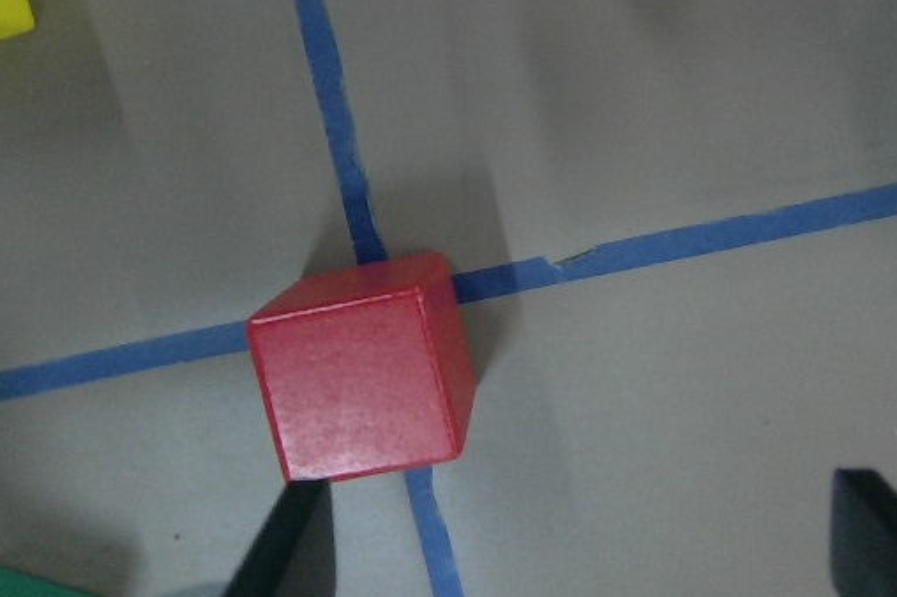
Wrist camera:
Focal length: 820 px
Q: Identify whether the red block is left or right of the gripper in the image. Reply in plain English.
A: Easy: left.
Q: In the gripper's own coordinates, how far up or down is the red block from its approach axis? Reply in plain English.
A: Just 11 mm up.
Q: If the hand keeps moving straight where it points, how far until the fingertips are level with the red block? Reply in plain English.
A: 58 mm along the approach axis.
